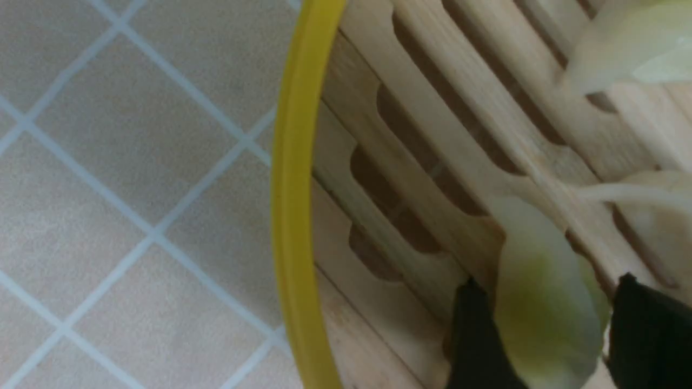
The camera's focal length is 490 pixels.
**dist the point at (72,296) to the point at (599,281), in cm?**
~15.3 centimeters

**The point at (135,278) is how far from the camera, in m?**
~0.151 meters

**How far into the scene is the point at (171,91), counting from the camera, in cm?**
~14.7 centimeters

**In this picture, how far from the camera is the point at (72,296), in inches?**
~5.9 inches

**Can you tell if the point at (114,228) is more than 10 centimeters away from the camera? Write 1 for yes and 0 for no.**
1

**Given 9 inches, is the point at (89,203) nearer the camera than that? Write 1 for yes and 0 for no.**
1

